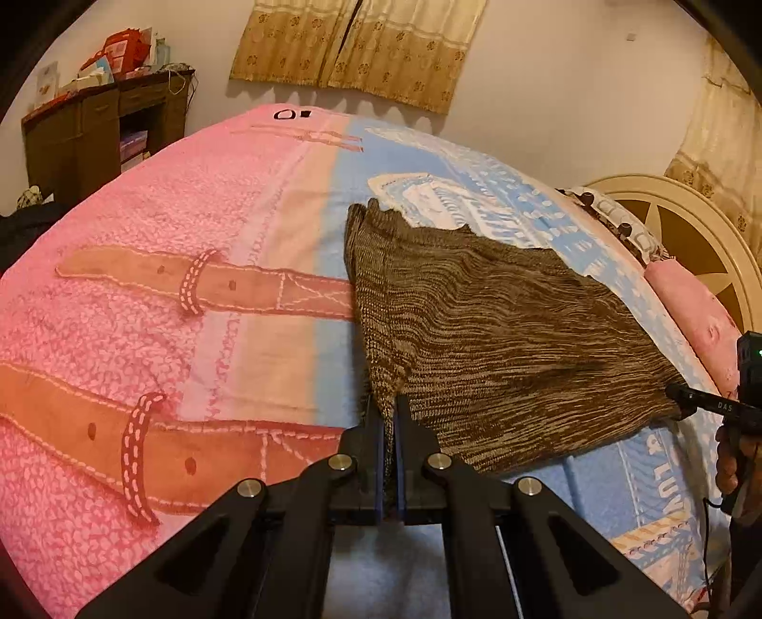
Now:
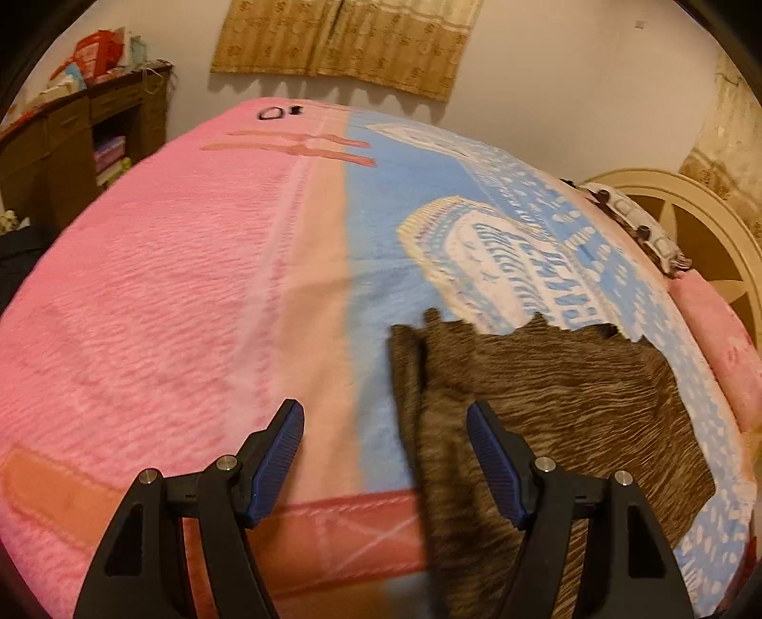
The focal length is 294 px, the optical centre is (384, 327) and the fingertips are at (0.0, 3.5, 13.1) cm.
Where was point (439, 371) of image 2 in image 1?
[373, 224]
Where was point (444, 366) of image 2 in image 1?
[377, 223]
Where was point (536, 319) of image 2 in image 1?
[463, 227]
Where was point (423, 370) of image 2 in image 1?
[362, 222]
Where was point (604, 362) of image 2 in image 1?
[522, 257]
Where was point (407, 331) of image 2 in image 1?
[357, 206]
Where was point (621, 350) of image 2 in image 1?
[542, 255]
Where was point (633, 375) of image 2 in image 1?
[555, 273]
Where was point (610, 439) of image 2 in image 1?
[524, 299]
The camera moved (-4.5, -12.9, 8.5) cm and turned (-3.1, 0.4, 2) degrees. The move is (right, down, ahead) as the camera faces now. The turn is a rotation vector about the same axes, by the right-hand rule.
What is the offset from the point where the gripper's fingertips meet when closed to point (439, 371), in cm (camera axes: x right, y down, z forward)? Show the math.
In image 1: (373, 224)
Lens distortion: small
With the camera's turn undone = (373, 224) rotated by (3.1, -0.4, -2) degrees = (367, 206)
Parallax in y = 206 - 371 = -165 px
Pixels from centre = 206 - 327 = -121 px
Depth = (focal length × move down - pixels from centre × move ahead) / parallax = (294 × (-12.9) - (-121) × 8.5) / (-165) = (-3792.6 - (-1028.5)) / (-165) = -2764.1 / (-165) = 16.8 cm
Right of the camera = (x - centre x) × depth / focal length = (439 - 384) × 16.8 / 294 = 3.1 cm
Down from the camera = (y - centre y) × depth / focal length = (371 - 327) × 16.8 / 294 = 2.5 cm
Offset = (right, down, depth) - fingertips = (3.1, 2.5, 16.8) - (0.0, 3.5, 13.1) = (3.1, -1.0, 3.7) cm
Between the fingers? no
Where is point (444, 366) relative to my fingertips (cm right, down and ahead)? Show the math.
In image 1: (377, 223)
Lens distortion: small
With the camera's turn undone = (377, 223) rotated by (3.1, -0.4, -2) degrees = (371, 205)
Parallax in y = 205 - 366 = -161 px
Pixels from centre = 205 - 327 = -122 px
Depth = (focal length × move down - pixels from centre × move ahead) / parallax = (294 × (-12.9) - (-122) × 8.5) / (-161) = (-3792.6 - (-1037)) / (-161) = -2755.6 / (-161) = 17.1 cm
Right of the camera = (x - centre x) × depth / focal length = (444 - 384) × 17.1 / 294 = 3.5 cm
Down from the camera = (y - centre y) × depth / focal length = (366 - 327) × 17.1 / 294 = 2.3 cm
Offset = (right, down, depth) - fingertips = (3.5, 2.3, 17.1) - (0.0, 3.5, 13.1) = (3.5, -1.2, 4.0) cm
Between the fingers? no
